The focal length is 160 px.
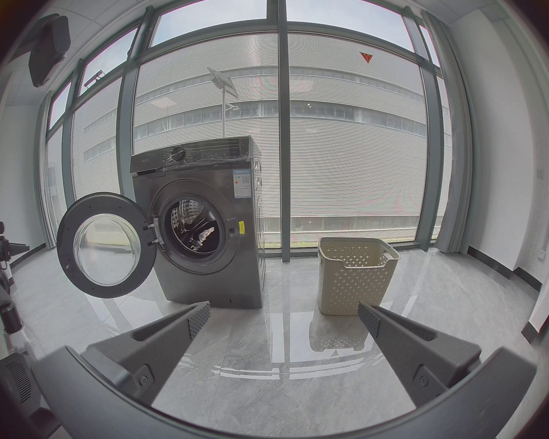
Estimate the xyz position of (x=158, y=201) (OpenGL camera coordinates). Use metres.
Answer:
(-0.519, 0.084, -0.616)

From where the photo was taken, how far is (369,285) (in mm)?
626

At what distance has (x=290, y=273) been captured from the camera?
110.1 centimetres

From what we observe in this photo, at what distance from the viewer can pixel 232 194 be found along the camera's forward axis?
604 mm

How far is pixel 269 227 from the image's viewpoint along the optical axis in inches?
51.75

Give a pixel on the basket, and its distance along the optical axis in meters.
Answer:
(356, 274), 0.618 meters

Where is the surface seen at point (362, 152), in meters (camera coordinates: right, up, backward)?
(0.705, 0.550, -1.124)

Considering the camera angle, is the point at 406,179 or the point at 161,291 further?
the point at 406,179

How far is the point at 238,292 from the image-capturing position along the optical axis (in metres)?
0.74

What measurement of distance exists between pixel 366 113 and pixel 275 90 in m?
0.75

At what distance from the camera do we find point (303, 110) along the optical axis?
3.390 ft

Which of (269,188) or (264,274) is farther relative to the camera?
(269,188)

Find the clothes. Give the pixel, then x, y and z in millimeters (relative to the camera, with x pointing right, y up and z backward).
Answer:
(200, 237), at (-344, -80, -697)

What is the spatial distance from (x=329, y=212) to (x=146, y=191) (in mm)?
1244

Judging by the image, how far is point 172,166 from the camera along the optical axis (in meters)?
0.56

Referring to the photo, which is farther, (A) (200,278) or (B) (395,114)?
(B) (395,114)

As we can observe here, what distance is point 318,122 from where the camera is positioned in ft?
3.48

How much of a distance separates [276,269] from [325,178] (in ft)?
2.62

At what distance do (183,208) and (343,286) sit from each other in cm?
80.1
